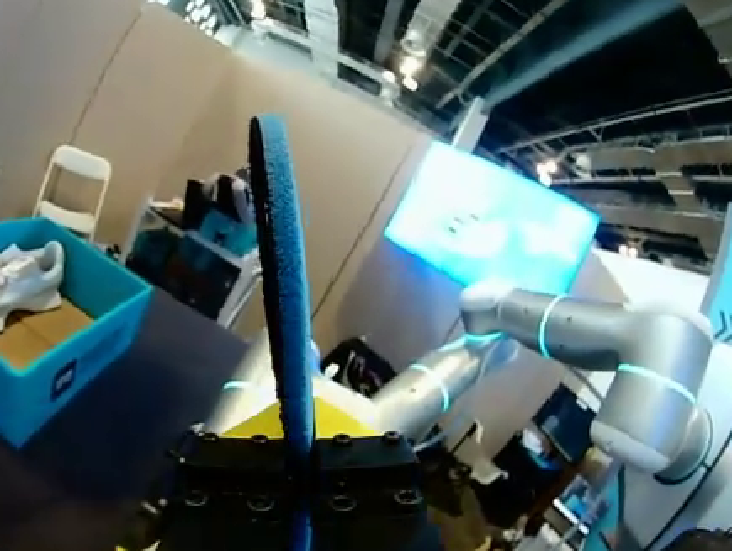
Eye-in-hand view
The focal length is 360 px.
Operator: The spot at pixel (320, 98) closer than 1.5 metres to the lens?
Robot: nope
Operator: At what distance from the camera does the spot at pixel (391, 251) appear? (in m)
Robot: 2.3 metres
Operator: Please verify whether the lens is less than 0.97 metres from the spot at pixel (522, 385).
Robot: nope
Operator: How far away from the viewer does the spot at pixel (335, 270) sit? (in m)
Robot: 2.3 metres
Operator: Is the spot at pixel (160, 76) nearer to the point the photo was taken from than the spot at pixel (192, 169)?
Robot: yep
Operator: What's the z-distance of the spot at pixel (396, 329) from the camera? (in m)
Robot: 2.3 metres
